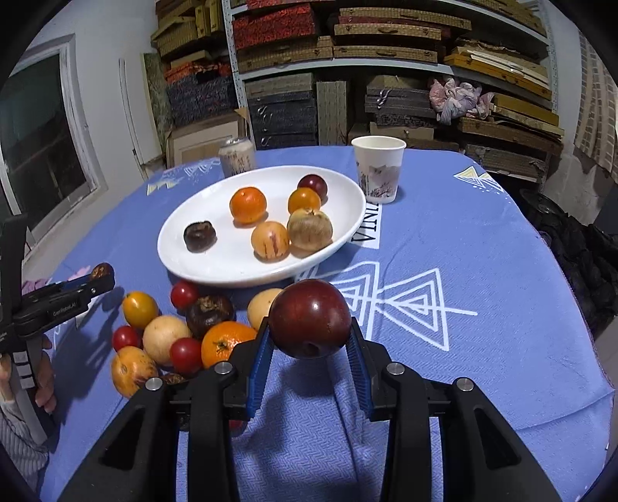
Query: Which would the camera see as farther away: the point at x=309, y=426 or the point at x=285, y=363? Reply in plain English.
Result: That's the point at x=285, y=363.
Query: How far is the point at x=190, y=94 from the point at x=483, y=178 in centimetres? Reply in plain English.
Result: About 168.7 centimetres.
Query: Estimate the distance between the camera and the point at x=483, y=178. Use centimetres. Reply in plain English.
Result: It's about 34.3 centimetres away.
